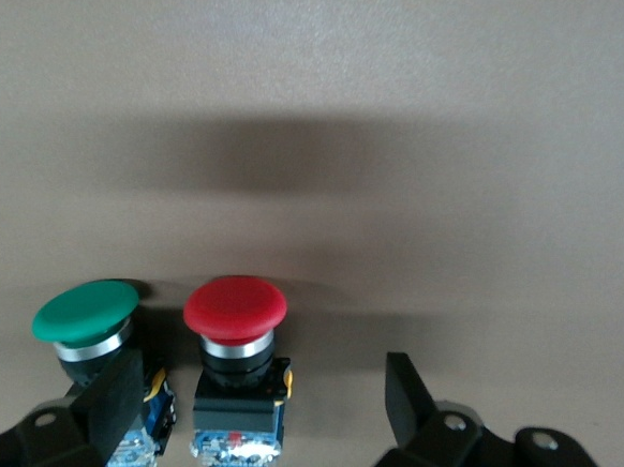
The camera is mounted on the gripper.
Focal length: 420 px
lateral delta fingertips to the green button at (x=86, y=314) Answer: It's 6.8 cm left.
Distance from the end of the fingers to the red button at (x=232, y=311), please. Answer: I estimate 2.8 cm.
